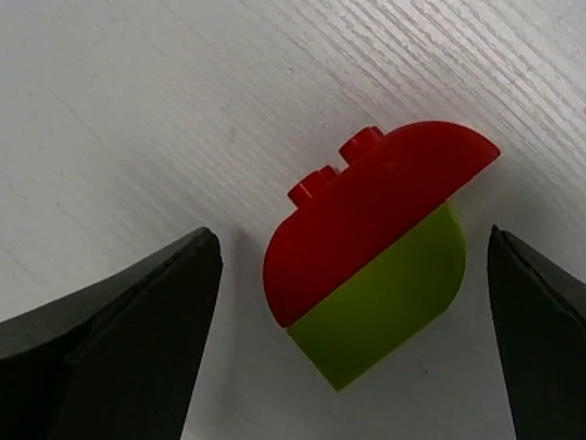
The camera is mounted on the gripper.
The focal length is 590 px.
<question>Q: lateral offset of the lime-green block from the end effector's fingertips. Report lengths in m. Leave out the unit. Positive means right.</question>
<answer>+0.014</answer>
